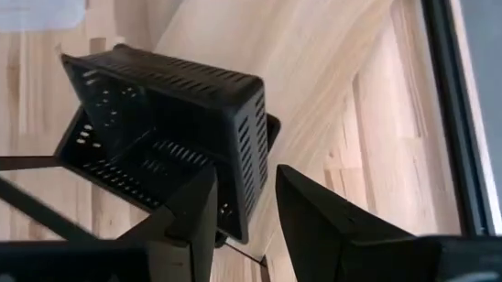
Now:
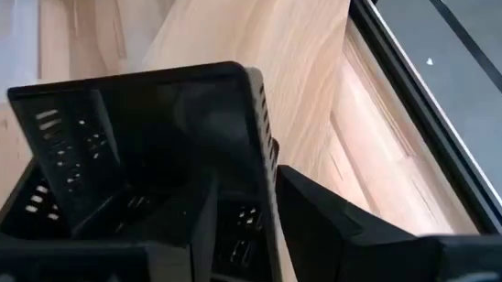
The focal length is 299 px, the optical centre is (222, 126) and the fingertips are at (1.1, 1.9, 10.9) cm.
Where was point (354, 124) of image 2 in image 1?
[376, 95]
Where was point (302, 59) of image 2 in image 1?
[339, 24]
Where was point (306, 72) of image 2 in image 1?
[339, 39]
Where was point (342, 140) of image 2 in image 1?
[358, 108]
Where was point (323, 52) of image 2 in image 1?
[365, 18]
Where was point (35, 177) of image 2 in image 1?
[83, 118]
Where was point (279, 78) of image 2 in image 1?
[308, 44]
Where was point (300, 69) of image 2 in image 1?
[333, 36]
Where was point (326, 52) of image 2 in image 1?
[368, 18]
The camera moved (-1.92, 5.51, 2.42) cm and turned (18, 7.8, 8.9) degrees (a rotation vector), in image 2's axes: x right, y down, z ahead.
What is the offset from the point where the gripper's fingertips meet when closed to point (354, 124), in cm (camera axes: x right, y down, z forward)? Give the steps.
In image 1: (376, 95)
Lens distortion: small
Without the rotation = (376, 95) rotated by (-18, -7.8, -8.9) degrees = (329, 169)
Parallax in y = 169 − 124 = 45 px
Pixels from centre = 169 − 126 = 43 px
Depth = (focal length × move down − pixels from centre × move ahead) / parallax = (299 × 5.51 − 43 × 2.42) / 45 = (1647.49 − 104.06) / 45 = 1543.43 / 45 = 34.3 cm
Right of the camera ≈ 15.4 cm
Down from the camera ≈ -0.2 cm
Offset = (right, down, depth) − fingertips = (15.4, -0.2, 34.3) − (1.1, 1.9, 10.9) = (14.3, -2.1, 23.4) cm
Between the fingers? no
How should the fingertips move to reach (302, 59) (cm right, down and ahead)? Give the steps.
In image 1: (339, 24)
Lens distortion: small
Without the rotation = (339, 24) rotated by (-18, -7.8, -8.9) degrees = (280, 111)
Parallax in y = 111 − 59 = 52 px
Pixels from centre = 111 − 126 = -15 px
Depth = (focal length × move down − pixels from centre × move ahead) / parallax = (299 × 5.51 − (-15) × 2.42) / 52 = (1647.49 − (-36.3)) / 52 = 1683.79 / 52 = 32.4 cm
Right of the camera ≈ 8.8 cm
Down from the camera ≈ -7.4 cm
Offset = (right, down, depth) − fingertips = (8.8, -7.4, 32.4) − (1.1, 1.9, 10.9) = (7.7, -9.3, 21.5) cm
Between the fingers? no
